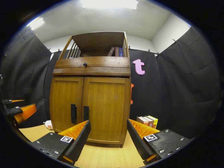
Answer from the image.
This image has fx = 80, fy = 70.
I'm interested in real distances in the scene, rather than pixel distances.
(1) The spot at x=156, y=127 is how far from the spot at x=158, y=111? A rough figure will do.
Solution: 311 mm
(2) The spot at x=146, y=45 is how far from the spot at x=120, y=118? A rough figure will do.
Solution: 2357 mm
(3) The spot at x=49, y=61 is how far from the spot at x=134, y=32? A rough figure will do.
Solution: 2527 mm
(4) Quick one: depth of the spot at x=134, y=32? A rough figure will do.
Solution: 1771 mm
(5) In this picture, how far from the camera is the spot at x=156, y=127? A rough figure will do.
Solution: 811 mm
